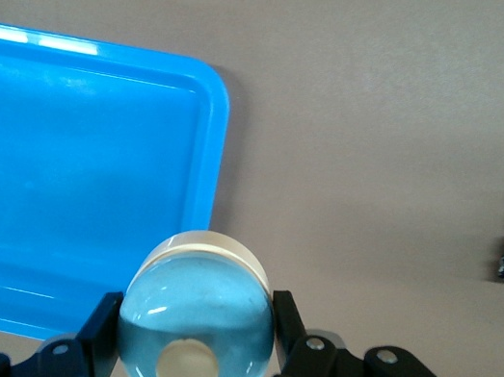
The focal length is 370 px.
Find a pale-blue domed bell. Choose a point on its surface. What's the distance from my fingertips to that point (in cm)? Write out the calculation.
Where the fingertips would meet: at (197, 306), depth ~ 16.4 cm
Pale-blue domed bell: at (196, 318), depth ~ 12.2 cm
Forward = object depth - fingertip depth = 12.2 - 16.4 = -4.2 cm
Right of the fingertips ~ 0.2 cm
Down from the fingertips ~ -1.1 cm
Distance = sqrt(forward**2 + right**2 + down**2) = sqrt((-4.2)**2 + 0.2**2 + (-1.1)**2) = 4.3 cm
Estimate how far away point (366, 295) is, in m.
0.330
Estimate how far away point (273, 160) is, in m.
0.311
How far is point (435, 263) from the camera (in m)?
0.319
